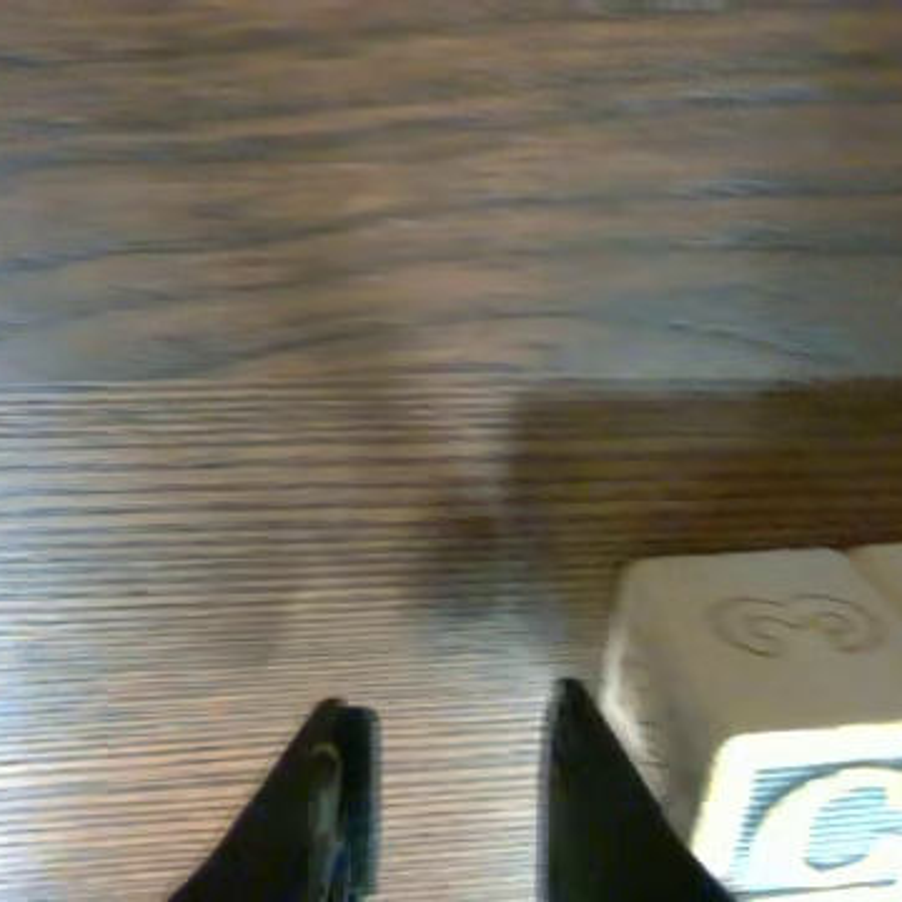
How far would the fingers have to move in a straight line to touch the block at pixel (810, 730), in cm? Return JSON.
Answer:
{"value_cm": 4.2}
